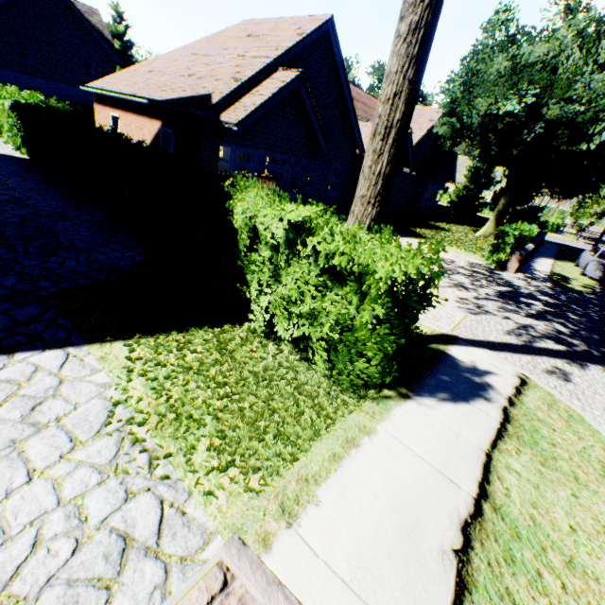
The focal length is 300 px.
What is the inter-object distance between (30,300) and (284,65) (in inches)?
482

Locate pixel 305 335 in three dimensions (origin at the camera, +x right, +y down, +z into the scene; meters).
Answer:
(0.05, 0.52, 4.85)

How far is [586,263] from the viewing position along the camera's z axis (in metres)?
16.8

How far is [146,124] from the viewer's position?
1313 centimetres

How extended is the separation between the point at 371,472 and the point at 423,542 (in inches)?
28.6

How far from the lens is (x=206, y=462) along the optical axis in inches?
123

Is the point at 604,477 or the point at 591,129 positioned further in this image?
the point at 591,129

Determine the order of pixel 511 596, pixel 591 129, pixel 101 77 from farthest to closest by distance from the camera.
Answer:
pixel 101 77 → pixel 591 129 → pixel 511 596

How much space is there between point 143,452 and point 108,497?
0.46 meters

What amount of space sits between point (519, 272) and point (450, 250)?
3.25 m

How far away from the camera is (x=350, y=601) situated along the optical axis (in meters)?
2.31

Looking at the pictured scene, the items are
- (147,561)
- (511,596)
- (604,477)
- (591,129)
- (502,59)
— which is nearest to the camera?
(147,561)

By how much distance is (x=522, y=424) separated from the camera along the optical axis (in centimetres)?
455

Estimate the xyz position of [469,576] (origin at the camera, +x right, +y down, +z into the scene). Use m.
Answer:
(1.45, 2.37, 2.62)

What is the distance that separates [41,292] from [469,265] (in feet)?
48.6

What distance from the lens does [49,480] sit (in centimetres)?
268

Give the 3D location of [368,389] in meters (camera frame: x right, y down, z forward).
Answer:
(0.95, 1.27, 4.39)

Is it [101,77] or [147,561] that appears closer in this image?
[147,561]

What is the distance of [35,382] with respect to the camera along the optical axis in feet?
11.6

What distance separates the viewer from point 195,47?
47.3 ft

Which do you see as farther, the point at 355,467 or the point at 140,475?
the point at 355,467

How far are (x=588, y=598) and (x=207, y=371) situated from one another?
449 cm

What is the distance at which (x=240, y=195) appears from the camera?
5.22m
